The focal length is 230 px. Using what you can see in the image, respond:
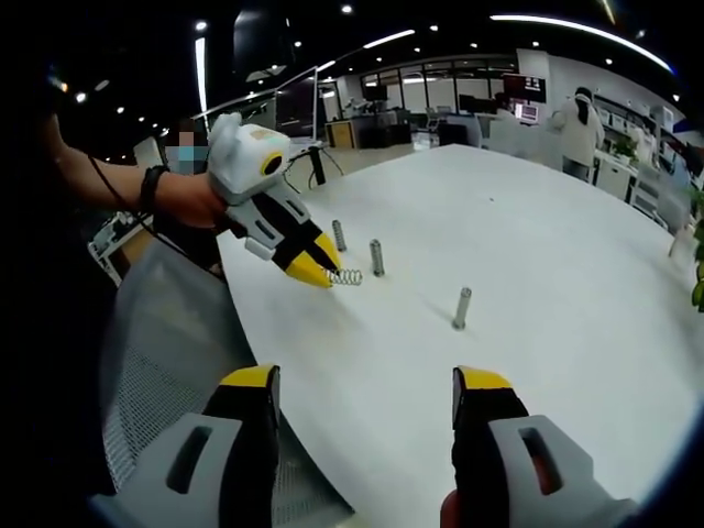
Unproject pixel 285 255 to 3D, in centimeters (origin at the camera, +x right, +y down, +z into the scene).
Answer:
(-7.3, -1.3, 21.5)

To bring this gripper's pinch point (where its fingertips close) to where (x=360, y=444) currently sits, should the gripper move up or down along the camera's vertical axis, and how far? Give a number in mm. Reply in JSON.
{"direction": "down", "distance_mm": 100}

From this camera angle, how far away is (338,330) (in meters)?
0.280

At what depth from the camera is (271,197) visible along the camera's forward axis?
0.754 ft

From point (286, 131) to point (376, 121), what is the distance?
481.0 centimetres

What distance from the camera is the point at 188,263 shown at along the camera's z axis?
0.335 meters

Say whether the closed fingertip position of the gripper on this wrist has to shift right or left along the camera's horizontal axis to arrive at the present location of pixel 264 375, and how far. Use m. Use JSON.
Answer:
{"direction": "left", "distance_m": 0.047}

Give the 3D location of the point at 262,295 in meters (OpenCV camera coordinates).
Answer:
(-0.161, 0.043, 0.354)

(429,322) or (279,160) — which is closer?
(279,160)

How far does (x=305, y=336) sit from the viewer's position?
0.281m

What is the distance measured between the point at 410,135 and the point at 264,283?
546.7 cm

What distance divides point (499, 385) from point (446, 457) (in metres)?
0.139

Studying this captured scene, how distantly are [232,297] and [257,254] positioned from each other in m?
0.207

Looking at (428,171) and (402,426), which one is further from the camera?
(428,171)

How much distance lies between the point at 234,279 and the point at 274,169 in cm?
28.3

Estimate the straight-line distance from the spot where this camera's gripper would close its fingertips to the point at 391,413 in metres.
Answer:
0.104

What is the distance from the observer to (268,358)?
260 millimetres

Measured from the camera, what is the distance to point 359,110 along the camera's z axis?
461.3 cm

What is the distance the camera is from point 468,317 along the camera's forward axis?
0.262m

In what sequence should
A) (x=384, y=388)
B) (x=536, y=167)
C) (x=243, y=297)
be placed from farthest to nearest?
(x=536, y=167) > (x=243, y=297) > (x=384, y=388)

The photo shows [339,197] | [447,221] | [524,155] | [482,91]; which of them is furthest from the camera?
[482,91]

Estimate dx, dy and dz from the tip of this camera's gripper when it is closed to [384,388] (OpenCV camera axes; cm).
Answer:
(2.0, 6.0, 8.7)

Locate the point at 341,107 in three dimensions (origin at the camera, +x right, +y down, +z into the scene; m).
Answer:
(-0.512, -4.215, 5.010)

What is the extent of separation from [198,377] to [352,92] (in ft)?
21.822

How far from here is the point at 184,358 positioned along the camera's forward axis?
20.5cm

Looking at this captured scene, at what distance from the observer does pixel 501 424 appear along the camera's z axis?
5.1 centimetres

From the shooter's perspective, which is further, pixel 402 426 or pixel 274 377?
pixel 402 426
